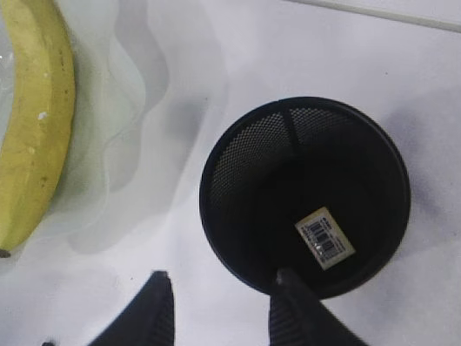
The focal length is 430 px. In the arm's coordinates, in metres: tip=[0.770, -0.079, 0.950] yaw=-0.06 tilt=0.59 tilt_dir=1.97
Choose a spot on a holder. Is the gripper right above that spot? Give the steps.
Holder: pixel (247, 157)
Going straight down, the gripper lands at: (255, 267)
Gap right in the image: about -0.009 m
Gap up in the image: about 0.052 m
Image right, in the arm's axes = (cos(yaw), sin(yaw)) = (cos(-0.06), sin(-0.06)) = (0.998, -0.060)
Image up, in the arm's axes = (-sin(yaw), cos(yaw)) = (0.060, 0.998)
Move = gap right * image right + gap up * image up = -0.009 * (0.998, -0.060) + 0.052 * (0.060, 0.998) = (-0.006, 0.052) m
Target = tip + move = (0.770, -0.079) + (-0.006, 0.052) = (0.764, -0.027) m
Length of the move = sqrt((-0.006)^2 + 0.052^2) = 0.052 m
Lined up (within 0.02 m)? 0.052 >= 0.02, so no
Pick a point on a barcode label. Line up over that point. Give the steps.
Barcode label: pixel (324, 238)
Going straight down, the gripper lands at: (255, 267)
Gap right in the image: about 0.025 m
Gap up in the image: about 0.011 m
Image right, in the arm's axes = (cos(yaw), sin(yaw)) = (cos(-0.06), sin(-0.06)) = (0.998, -0.060)
Image up, in the arm's axes = (-sin(yaw), cos(yaw)) = (0.060, 0.998)
Move = gap right * image right + gap up * image up = 0.025 * (0.998, -0.060) + 0.011 * (0.060, 0.998) = (0.026, 0.009) m
Target = tip + move = (0.770, -0.079) + (0.026, 0.009) = (0.796, -0.070) m
Length of the move = sqrt(0.026^2 + 0.009^2) = 0.028 m
Lined up already (within 0.02 m)? 0.028 >= 0.02, so no
